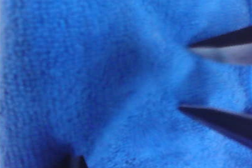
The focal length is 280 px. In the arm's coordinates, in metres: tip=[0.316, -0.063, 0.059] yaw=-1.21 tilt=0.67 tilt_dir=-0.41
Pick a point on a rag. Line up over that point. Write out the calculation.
Rag: at (103, 21)
Going straight down, the gripper lands at: (66, 151)
Offset right in the image ≈ 0.014 m
Offset up in the image ≈ 0.047 m
Image right, in the arm's axes = (cos(yaw), sin(yaw)) = (cos(-1.21), sin(-1.21)) = (0.353, -0.936)
Image up, in the arm's axes = (-sin(yaw), cos(yaw)) = (0.936, 0.353)
Move = offset right × image right + offset up × image up = 0.014 × (0.353, -0.936) + 0.047 × (0.936, 0.353) = (0.049, 0.003) m
Goal = tip + move = (0.316, -0.063) + (0.049, 0.003) = (0.365, -0.060) m
Length of the move = √(0.049² + 0.003²) = 0.049 m
Lined up to begin with (within 0.02 m)? 0.049 ≥ 0.02, so no
